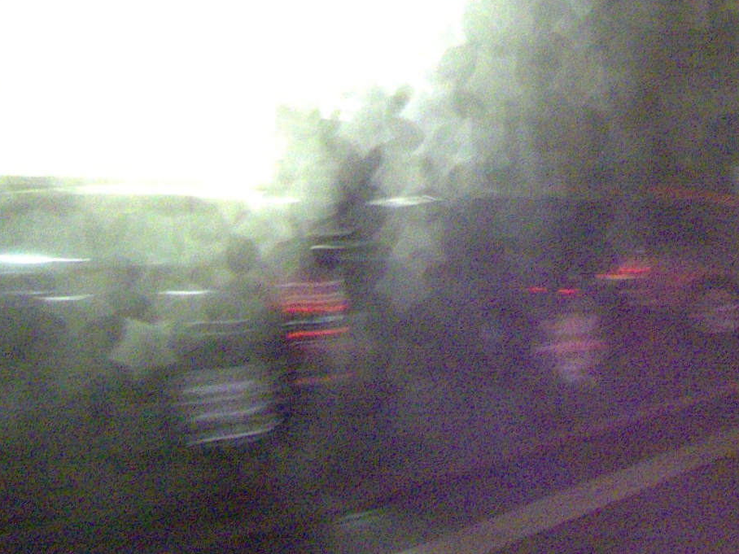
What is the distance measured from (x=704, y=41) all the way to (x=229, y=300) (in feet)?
62.5

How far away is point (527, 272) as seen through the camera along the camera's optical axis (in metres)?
6.52

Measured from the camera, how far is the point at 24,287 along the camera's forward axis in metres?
4.77

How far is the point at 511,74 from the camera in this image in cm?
1802

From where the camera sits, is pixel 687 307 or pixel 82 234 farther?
pixel 687 307

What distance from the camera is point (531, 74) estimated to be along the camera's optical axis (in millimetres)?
17518

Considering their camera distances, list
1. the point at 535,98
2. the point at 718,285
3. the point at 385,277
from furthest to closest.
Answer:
the point at 535,98 > the point at 718,285 > the point at 385,277

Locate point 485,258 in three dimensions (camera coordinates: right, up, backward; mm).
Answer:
(959, 150, -6603)

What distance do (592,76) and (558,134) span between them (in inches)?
73.2

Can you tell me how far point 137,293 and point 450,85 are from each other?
16.0 metres

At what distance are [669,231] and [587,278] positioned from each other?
249cm

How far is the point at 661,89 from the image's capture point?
20.5 m

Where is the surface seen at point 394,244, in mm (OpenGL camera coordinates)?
(212, 266, -6700)

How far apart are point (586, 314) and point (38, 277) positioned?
4085 millimetres

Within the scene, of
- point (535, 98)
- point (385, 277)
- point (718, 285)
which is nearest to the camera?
point (385, 277)

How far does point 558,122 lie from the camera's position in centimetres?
1809

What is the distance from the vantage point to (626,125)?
1974 cm

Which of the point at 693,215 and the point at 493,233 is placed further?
the point at 693,215

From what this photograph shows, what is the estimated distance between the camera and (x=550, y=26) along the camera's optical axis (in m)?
17.6

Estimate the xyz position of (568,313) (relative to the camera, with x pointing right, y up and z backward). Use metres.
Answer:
(1.62, -0.28, -6.54)

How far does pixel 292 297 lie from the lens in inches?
182

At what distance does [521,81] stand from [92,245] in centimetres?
1440

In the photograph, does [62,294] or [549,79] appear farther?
[549,79]
